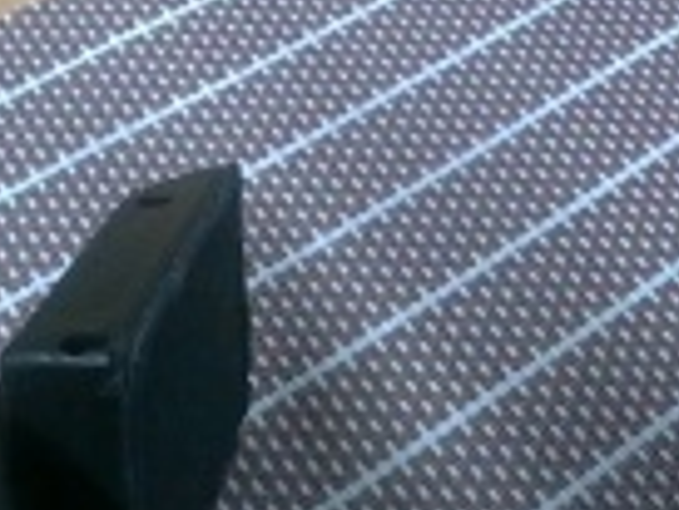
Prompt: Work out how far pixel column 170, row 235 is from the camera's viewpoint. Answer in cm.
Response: 8.3 cm

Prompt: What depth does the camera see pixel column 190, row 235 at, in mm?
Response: 83 mm

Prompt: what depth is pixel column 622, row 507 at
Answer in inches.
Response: 4.3 in

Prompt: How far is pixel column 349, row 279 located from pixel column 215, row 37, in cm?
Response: 3.9 cm

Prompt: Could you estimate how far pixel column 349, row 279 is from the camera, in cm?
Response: 12.1 cm

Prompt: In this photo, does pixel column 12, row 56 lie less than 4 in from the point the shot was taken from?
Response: no

